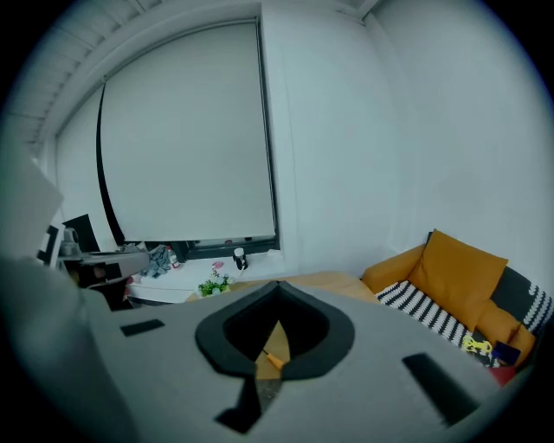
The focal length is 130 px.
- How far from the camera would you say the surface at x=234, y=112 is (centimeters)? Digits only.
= 69.5
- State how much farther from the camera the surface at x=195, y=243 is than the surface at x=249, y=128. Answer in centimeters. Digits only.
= 49.5
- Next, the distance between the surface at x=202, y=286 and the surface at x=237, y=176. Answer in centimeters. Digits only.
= 66.1
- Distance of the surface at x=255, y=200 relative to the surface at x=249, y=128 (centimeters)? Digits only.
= 47.3
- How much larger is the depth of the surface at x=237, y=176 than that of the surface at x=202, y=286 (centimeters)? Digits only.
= 30.1
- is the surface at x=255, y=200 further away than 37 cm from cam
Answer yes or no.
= Yes.
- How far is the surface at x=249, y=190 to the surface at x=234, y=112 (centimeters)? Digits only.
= 53.9
